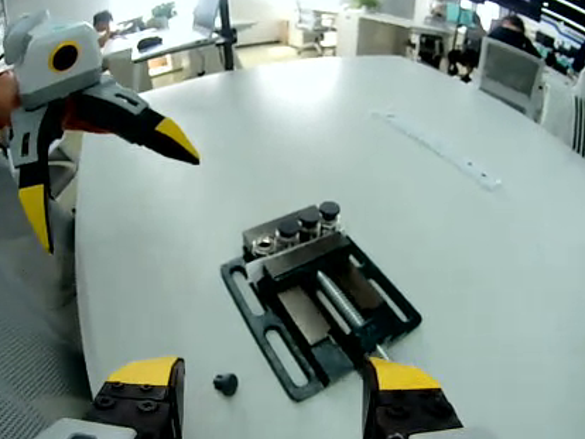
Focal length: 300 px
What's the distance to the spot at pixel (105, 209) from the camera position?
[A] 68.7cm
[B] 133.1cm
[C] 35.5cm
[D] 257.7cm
C
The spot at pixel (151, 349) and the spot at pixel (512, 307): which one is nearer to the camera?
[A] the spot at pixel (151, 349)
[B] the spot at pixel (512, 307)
A
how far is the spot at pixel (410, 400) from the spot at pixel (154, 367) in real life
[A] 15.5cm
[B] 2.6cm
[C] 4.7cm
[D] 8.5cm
D
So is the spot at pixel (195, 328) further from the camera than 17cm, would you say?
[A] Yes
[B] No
A
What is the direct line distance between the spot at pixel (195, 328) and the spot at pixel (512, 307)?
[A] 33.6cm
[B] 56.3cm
A
